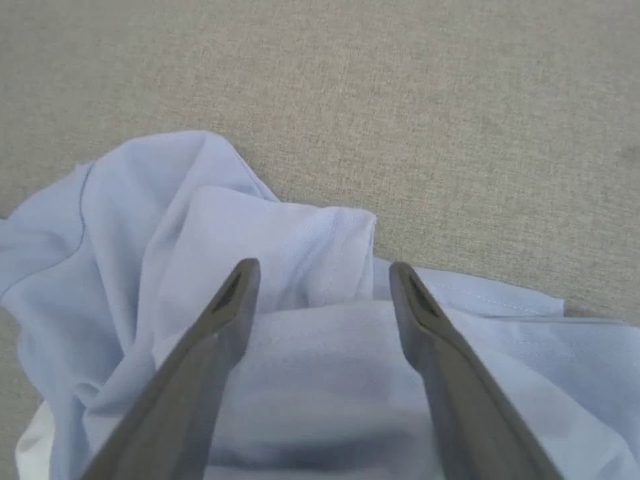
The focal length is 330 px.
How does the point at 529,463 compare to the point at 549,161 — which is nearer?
the point at 529,463

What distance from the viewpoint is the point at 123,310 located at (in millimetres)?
153

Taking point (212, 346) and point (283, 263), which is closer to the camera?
point (212, 346)

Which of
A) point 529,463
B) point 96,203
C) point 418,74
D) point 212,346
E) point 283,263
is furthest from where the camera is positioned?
point 418,74

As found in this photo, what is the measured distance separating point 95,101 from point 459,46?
218mm

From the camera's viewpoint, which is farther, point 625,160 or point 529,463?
point 625,160

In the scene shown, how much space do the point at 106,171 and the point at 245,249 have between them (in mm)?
94

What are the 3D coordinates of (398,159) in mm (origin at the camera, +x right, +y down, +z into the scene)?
(42, -43, 176)

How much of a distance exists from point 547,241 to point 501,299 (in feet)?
0.13

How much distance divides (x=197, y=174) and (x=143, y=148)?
0.04m

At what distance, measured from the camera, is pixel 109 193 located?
16.5 centimetres

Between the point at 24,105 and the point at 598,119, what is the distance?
1.115ft

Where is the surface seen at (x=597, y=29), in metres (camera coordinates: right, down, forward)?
(0.164, -0.125, 0.189)

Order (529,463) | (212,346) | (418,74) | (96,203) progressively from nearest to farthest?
(529,463) < (212,346) < (96,203) < (418,74)

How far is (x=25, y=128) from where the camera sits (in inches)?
7.46

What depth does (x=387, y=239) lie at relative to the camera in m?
0.17

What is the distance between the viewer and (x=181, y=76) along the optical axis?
190mm

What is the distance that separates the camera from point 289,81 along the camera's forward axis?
187mm

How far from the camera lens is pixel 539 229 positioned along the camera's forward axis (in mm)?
169

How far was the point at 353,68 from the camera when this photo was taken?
18.7 centimetres

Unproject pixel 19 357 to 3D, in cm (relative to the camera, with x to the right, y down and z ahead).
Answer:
(-15.6, 6.1, 16.0)

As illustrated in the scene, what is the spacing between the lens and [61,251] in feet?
0.55

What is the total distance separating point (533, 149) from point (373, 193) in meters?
0.09
